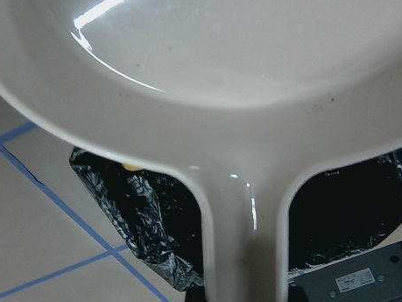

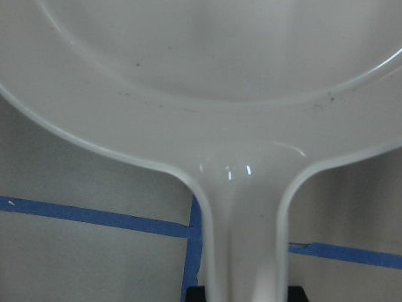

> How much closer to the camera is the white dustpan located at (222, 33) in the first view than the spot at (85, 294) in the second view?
3.4 in
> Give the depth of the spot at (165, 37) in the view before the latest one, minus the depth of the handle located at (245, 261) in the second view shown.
1.8 in
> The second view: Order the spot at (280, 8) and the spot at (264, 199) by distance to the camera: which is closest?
the spot at (264, 199)
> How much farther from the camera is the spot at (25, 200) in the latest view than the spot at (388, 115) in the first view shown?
4.1 in
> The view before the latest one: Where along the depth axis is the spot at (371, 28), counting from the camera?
about 7.0 in
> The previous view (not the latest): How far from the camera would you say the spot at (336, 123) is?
about 6.4 in
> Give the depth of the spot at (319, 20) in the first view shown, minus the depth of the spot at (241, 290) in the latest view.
1.5 in
